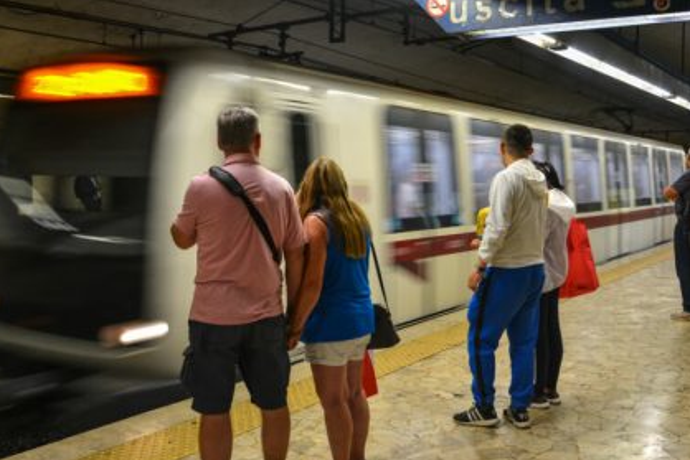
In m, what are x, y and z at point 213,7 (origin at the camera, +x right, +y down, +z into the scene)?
(-2.15, -3.66, 12.31)

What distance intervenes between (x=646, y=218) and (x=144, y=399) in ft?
41.3

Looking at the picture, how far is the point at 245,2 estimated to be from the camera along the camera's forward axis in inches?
483

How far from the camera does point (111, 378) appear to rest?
4577mm

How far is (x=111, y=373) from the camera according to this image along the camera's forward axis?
15.0 feet

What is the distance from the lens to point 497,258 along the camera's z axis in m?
4.15

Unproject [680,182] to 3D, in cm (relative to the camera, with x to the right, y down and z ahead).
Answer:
(335, -48, 725)

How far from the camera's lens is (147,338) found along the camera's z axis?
15.1ft

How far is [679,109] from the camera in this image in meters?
25.1

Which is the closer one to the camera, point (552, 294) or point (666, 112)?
point (552, 294)

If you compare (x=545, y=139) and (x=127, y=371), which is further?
(x=545, y=139)

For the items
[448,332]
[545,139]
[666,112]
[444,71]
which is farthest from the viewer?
[666,112]

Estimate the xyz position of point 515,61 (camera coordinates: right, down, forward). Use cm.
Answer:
(432, -425, 1858)

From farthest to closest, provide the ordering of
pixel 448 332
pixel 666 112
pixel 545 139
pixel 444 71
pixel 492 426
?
pixel 666 112, pixel 444 71, pixel 545 139, pixel 448 332, pixel 492 426

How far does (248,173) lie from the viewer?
306cm

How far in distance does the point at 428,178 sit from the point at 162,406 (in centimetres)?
359

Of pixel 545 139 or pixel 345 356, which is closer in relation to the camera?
pixel 345 356

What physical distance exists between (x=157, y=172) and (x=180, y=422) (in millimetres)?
1534

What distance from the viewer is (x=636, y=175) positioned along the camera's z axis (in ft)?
47.4

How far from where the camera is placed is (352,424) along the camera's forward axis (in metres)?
3.50

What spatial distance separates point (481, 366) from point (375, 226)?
245 centimetres

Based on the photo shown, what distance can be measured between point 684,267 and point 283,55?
23.8 feet

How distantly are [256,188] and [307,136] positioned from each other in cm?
280
